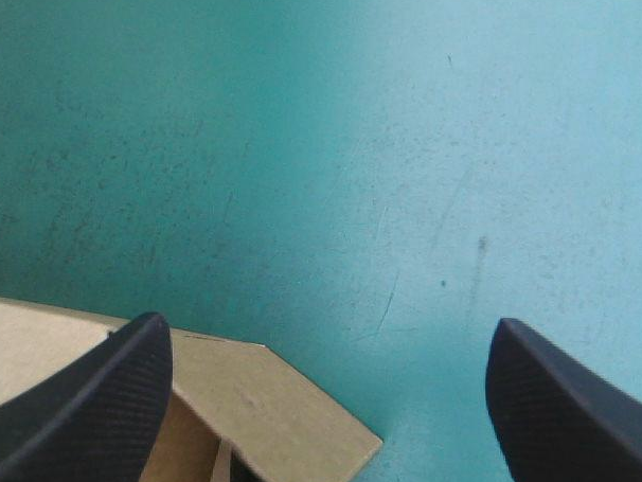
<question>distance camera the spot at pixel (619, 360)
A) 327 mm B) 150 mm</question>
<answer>A</answer>
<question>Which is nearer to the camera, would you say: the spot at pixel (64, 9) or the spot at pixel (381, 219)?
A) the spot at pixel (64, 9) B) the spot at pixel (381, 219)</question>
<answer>B</answer>
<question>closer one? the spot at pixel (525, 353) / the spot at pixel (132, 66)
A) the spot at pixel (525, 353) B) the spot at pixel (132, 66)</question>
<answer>A</answer>
